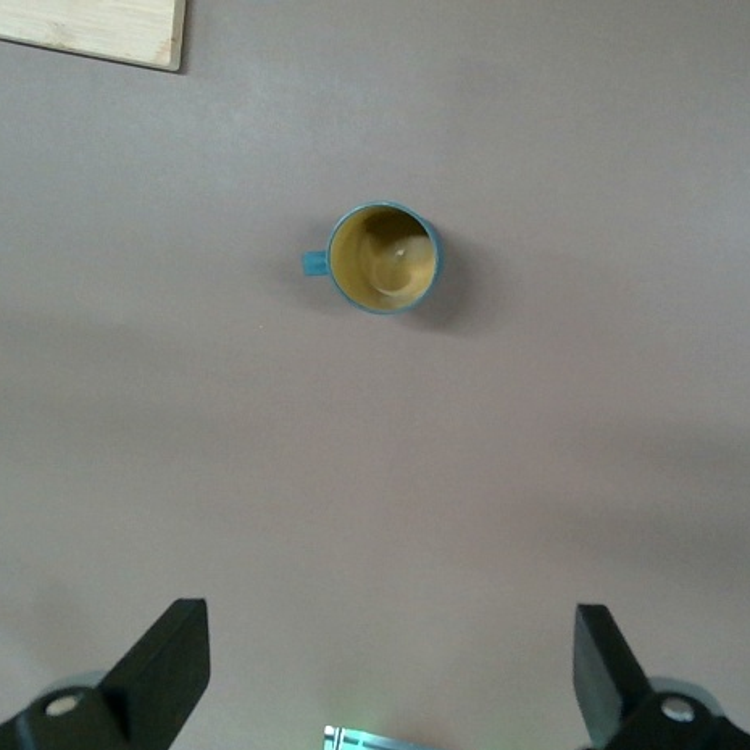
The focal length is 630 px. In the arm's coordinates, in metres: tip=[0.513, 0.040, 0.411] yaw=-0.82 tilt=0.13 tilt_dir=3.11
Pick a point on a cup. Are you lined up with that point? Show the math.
Cup: at (384, 257)
Going straight down, the gripper lands at: (464, 360)
Gap right in the image ≈ -0.070 m
Gap up in the image ≈ 0.092 m
Image right, in the arm's axes = (cos(yaw), sin(yaw)) = (cos(-0.82), sin(-0.82)) = (0.682, -0.731)
Image up, in the arm's axes = (-sin(yaw), cos(yaw)) = (0.731, 0.682)
Move = gap right * image right + gap up * image up = -0.070 * (0.682, -0.731) + 0.092 * (0.731, 0.682) = (0.020, 0.114) m
New position = tip + move = (0.513, 0.040) + (0.020, 0.114) = (0.533, 0.154) m
Length of the move = sqrt(0.020^2 + 0.114^2) = 0.116 m
Lined up (within 0.02 m)? 0.116 >= 0.02, so no
